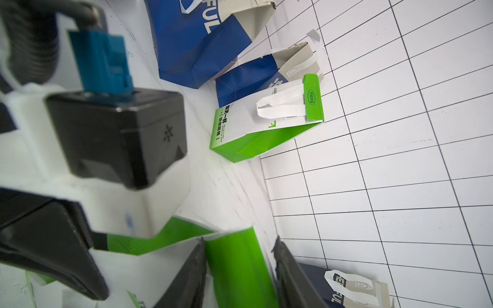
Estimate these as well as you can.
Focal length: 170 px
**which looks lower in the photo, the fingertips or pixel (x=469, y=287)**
Pixel (x=469, y=287).

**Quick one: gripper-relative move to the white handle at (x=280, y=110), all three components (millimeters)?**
79 mm to the right, 5 mm up and 287 mm forward.

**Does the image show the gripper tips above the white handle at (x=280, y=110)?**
No.

